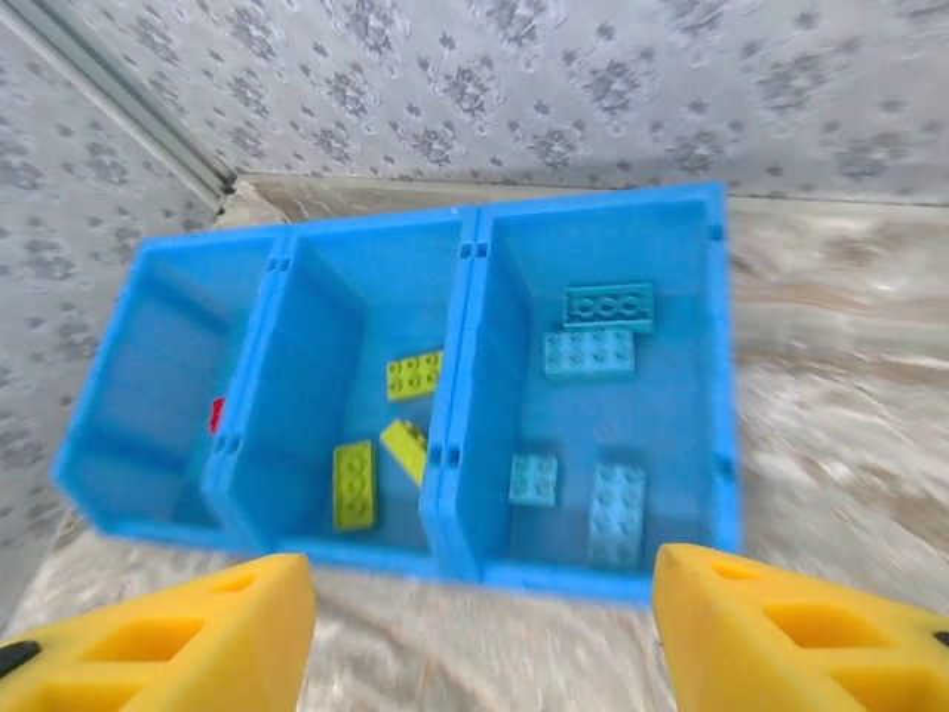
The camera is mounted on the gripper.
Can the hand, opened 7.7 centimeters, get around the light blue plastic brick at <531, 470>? Yep
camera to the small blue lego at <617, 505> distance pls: The picture puts the small blue lego at <617, 505> at a depth of 37.2 centimeters.
